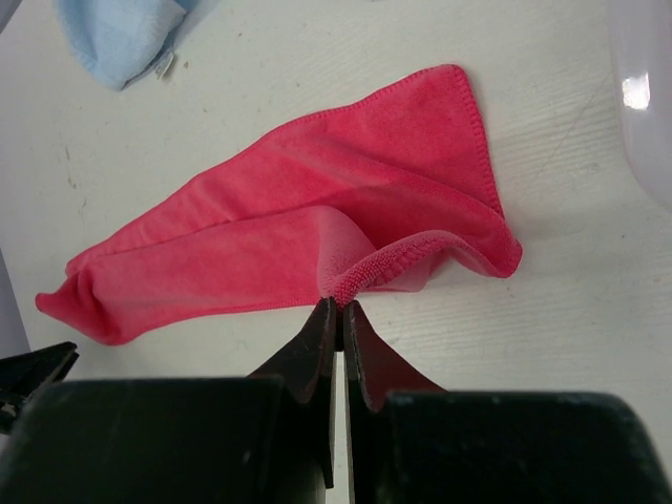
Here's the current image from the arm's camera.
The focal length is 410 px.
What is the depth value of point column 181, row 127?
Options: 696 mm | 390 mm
390 mm
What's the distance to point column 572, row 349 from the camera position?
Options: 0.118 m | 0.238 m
0.238 m
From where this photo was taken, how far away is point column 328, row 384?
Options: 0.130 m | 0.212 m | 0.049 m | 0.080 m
0.080 m
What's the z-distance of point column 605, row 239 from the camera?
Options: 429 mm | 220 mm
220 mm
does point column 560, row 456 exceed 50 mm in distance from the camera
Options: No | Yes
No
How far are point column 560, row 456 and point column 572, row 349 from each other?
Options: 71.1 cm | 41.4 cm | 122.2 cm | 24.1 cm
24.1 cm
